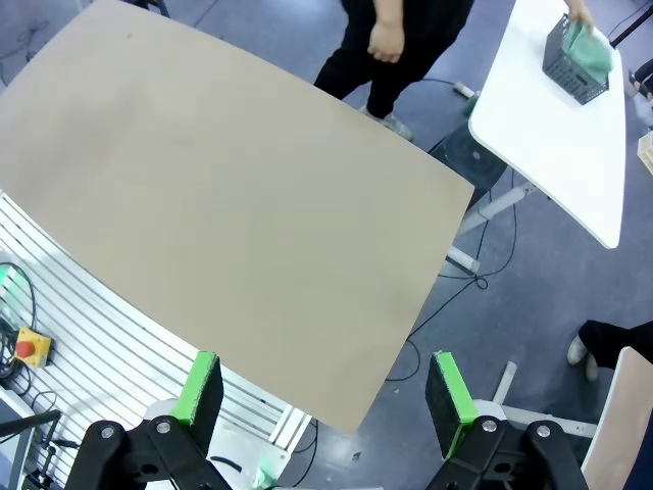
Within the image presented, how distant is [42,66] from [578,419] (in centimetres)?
285.7

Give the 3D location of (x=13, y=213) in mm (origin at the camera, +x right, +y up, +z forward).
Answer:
(-834, 104, 719)

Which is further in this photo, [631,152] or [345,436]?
[631,152]

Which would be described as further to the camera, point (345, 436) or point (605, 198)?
point (345, 436)

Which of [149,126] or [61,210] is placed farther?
[149,126]

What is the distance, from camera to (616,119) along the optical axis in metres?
1.010

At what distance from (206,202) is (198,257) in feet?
0.358

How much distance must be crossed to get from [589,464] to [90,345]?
4.695ft

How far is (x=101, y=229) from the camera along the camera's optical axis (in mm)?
632

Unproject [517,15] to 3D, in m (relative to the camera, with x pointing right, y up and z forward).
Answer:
(0.693, 0.865, 1.018)

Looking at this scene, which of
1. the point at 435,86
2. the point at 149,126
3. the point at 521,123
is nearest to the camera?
the point at 149,126

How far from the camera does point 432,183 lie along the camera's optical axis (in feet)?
2.554

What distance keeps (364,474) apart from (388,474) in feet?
0.367

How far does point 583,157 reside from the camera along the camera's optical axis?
2.995ft

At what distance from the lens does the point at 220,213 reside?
68.1cm

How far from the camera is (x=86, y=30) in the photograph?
0.724 metres

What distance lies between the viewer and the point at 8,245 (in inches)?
27.57

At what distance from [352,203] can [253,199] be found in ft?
0.642

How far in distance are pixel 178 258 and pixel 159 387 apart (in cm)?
30.1

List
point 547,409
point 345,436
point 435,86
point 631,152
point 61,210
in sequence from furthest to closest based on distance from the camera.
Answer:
point 631,152
point 435,86
point 547,409
point 345,436
point 61,210

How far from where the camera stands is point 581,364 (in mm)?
1738

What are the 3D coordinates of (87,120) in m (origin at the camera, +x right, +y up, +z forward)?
(-0.544, 0.299, 0.673)

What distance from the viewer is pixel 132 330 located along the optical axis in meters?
0.727
